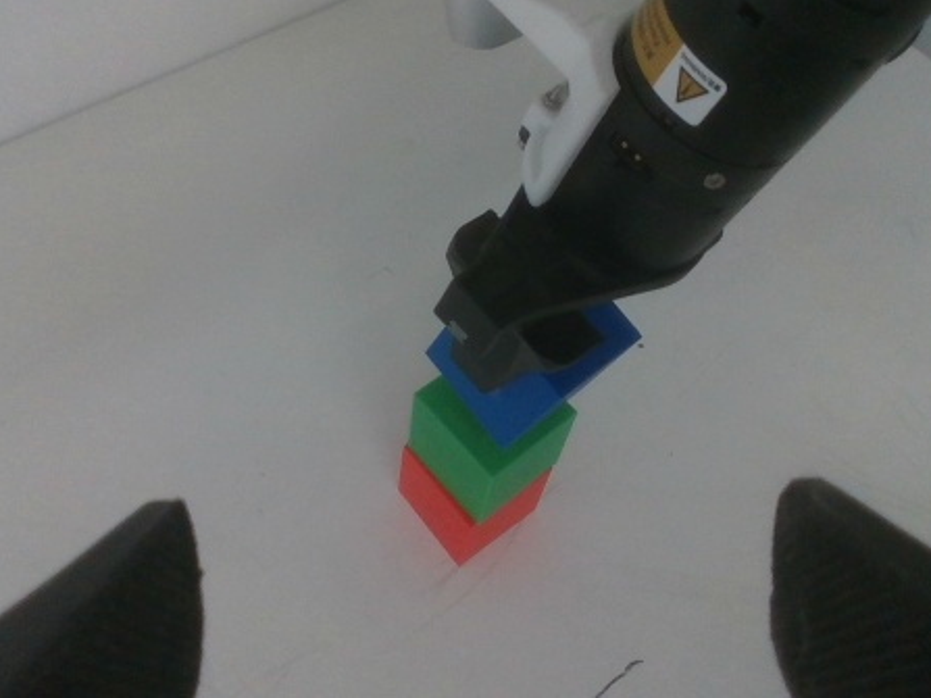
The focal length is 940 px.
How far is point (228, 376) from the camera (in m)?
0.535
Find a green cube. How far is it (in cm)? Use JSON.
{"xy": [484, 471], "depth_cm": 38.1}
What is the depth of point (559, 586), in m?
0.468
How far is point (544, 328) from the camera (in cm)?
33.1
